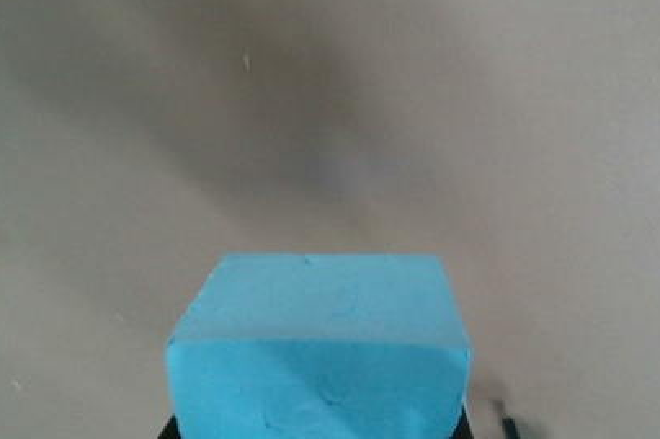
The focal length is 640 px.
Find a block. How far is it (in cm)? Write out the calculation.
Position in the image: (319, 369)
Opposite edges: (175, 412), (459, 412)
Span in the image = 459 - 175 = 284 px
Actual span ≈ 5.5 cm
Depth = focal length × actual span / span in the image = 640 × 5.5 / 284 = 12.4 cm
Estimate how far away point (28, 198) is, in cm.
32.9
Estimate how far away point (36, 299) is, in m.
0.368
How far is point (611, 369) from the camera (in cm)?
41.5
